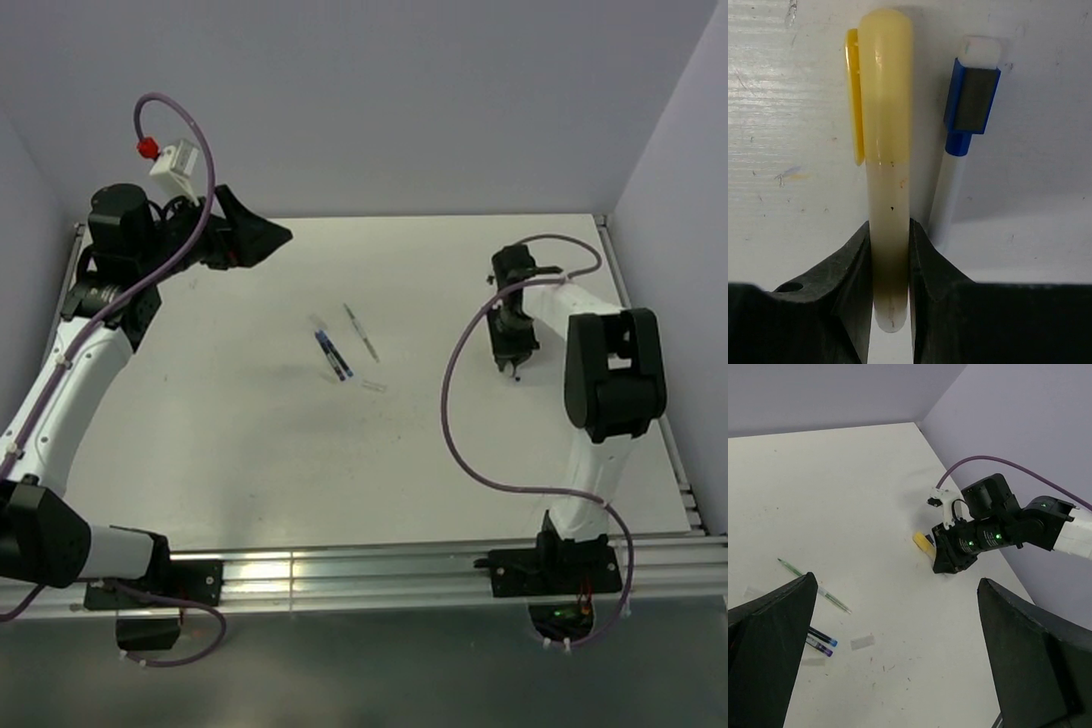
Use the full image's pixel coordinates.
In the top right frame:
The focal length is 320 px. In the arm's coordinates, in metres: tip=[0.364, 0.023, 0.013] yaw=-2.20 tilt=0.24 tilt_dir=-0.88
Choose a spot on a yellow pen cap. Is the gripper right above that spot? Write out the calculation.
Yellow pen cap: pixel (885, 119)
Going straight down, the gripper lands at: (892, 229)
Offset right in the picture ≈ -0.001 m
Offset up in the picture ≈ 0.064 m
Picture right, in the arm's axes = (cos(yaw), sin(yaw)) = (cos(-2.20), sin(-2.20)) = (-0.589, -0.808)
Picture up, in the arm's axes = (-sin(yaw), cos(yaw)) = (0.808, -0.589)
Move = offset right · picture right + offset up · picture up = -0.001 · (-0.589, -0.808) + 0.064 · (0.808, -0.589) = (0.052, -0.037) m
Goal = tip + move = (0.364, 0.023) + (0.052, -0.037) = (0.416, -0.014) m
Length of the move = √(0.052² + (-0.037)²) = 0.064 m
Lined up (within 0.02 m)? 0.064 ≥ 0.02, so no
